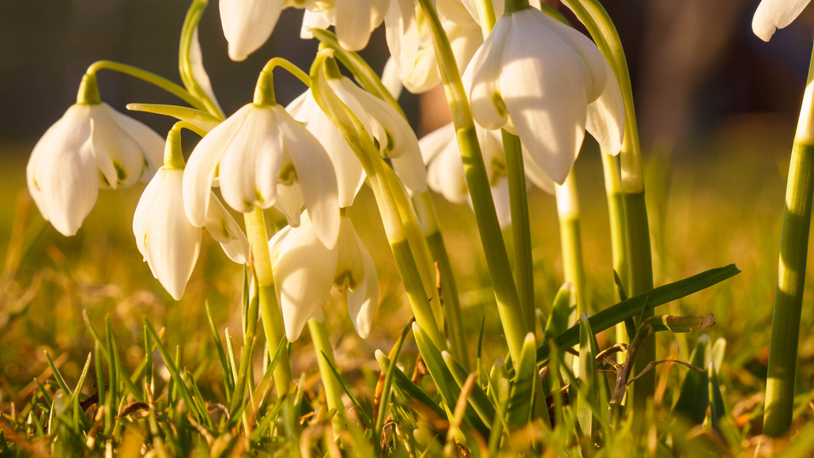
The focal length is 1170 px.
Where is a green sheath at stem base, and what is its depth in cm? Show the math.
Pixel: (789, 290)
Endpoints: (774, 436), (804, 144)
Size in pixels = √((804 - 774)² + (436 - 144)²) = 294 px
Physical size ≈ 5.0 cm
Distance from the camera = focal length × physical size / size in pixels = 1170 × 5.0 / 294 = 19.9 cm
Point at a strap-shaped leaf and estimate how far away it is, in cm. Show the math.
Pixel: (638, 303)
Endpoints: (538, 351), (736, 264)
Size in pixels = √((736 - 538)² + (351 - 264)²) = 216 px
Physical size ≈ 3.7 cm
Distance from the camera = focal length × physical size / size in pixels = 1170 × 3.7 / 216 = 20.0 cm
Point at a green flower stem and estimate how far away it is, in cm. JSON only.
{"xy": [810, 159], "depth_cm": 19.5}
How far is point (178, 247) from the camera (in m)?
0.194
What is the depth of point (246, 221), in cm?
19.3
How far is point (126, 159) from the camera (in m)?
0.204
